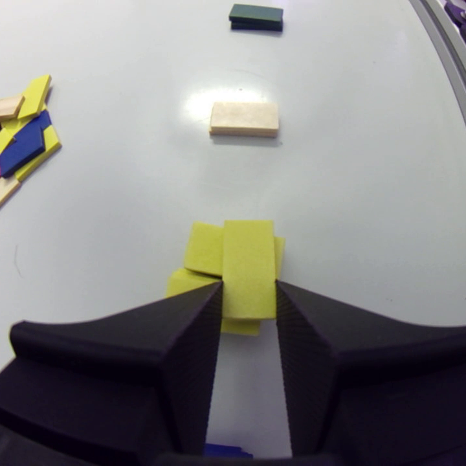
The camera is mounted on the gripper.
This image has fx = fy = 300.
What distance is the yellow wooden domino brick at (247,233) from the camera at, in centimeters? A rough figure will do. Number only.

14

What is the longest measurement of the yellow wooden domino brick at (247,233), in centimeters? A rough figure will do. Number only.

5

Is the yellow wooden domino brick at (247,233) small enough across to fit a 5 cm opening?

yes

